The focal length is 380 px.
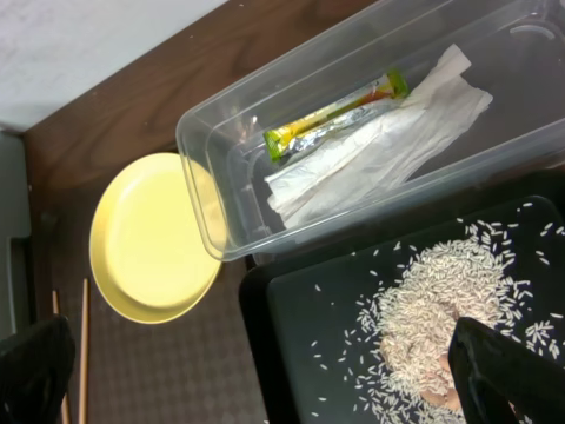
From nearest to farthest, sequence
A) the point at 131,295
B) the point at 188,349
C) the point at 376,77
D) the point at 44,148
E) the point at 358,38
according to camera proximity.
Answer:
the point at 358,38, the point at 376,77, the point at 188,349, the point at 131,295, the point at 44,148

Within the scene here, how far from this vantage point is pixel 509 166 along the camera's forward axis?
0.307 metres

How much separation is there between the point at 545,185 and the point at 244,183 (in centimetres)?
25.7

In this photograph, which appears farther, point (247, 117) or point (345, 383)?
point (247, 117)

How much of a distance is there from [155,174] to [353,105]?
239 mm

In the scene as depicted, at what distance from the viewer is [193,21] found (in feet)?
1.531

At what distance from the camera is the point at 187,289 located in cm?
40.2

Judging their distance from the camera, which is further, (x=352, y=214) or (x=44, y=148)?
(x=44, y=148)

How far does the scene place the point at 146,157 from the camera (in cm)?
43.3

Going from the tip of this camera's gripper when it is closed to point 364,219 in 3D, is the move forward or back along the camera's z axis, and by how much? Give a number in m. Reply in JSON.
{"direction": "forward", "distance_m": 0.244}

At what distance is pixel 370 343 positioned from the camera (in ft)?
1.080

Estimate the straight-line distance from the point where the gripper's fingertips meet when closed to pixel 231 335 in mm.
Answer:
298

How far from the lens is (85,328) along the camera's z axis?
0.444m

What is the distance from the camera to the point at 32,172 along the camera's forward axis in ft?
1.762

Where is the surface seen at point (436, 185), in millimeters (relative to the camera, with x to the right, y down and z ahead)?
(118, -20, 301)

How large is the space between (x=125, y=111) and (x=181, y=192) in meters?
0.156

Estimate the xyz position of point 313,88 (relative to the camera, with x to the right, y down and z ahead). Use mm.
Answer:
(30, -118, 369)

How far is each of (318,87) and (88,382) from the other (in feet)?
1.366

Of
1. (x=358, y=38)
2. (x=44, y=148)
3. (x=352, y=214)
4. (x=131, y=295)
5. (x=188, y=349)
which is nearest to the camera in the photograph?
(x=352, y=214)

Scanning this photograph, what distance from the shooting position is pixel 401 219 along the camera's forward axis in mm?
334

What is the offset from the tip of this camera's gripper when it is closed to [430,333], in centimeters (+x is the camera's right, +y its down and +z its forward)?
(12.3, 6.2, 21.6)

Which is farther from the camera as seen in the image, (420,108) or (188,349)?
(188,349)

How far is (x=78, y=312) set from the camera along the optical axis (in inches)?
17.85

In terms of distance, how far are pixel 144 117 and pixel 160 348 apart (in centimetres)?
27.8

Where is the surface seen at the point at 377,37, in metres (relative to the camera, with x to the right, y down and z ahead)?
(0.083, -0.154, 0.340)

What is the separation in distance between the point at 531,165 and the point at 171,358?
376mm

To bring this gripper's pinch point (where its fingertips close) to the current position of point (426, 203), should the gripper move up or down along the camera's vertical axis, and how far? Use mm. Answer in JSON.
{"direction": "up", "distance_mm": 42}
